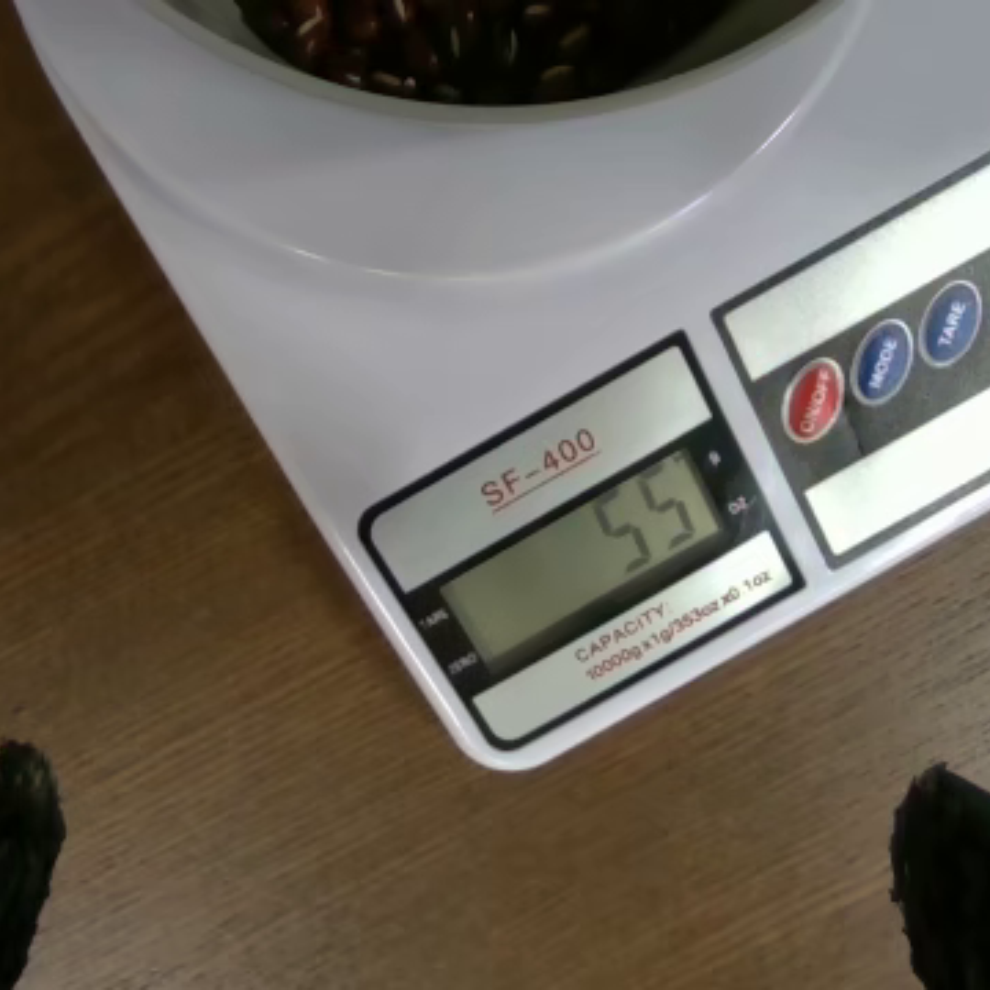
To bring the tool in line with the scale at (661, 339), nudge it right.
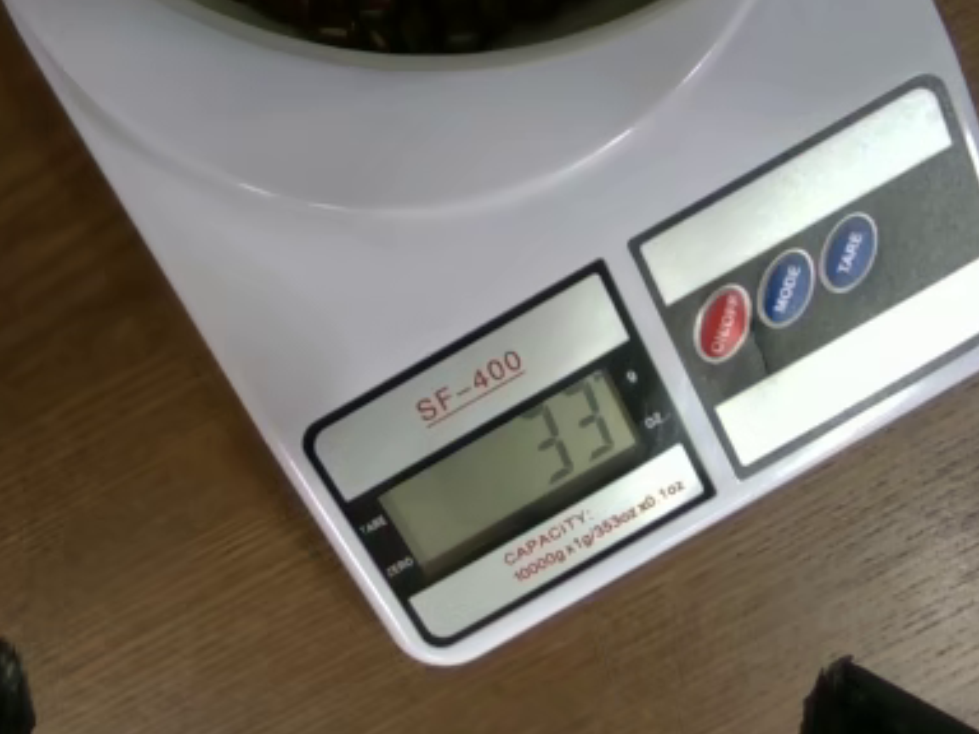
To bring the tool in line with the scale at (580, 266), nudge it right.
